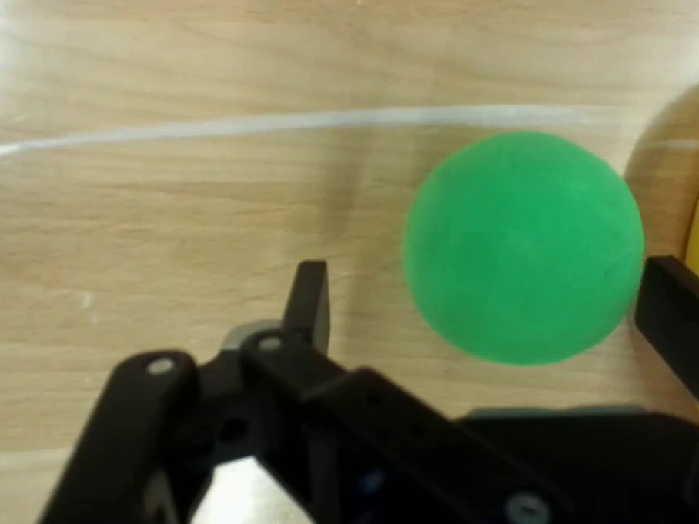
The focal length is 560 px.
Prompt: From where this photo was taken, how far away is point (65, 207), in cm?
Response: It's 17.0 centimeters away.

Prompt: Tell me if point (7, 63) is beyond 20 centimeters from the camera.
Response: No

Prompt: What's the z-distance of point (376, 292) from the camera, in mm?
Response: About 181 millimeters from the camera.

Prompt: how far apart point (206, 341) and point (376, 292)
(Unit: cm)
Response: Around 5.6 centimeters.

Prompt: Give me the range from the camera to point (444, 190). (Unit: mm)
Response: Looks like 131 millimeters.

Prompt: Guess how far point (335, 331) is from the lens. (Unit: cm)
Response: Somewhere near 18.4 centimeters.

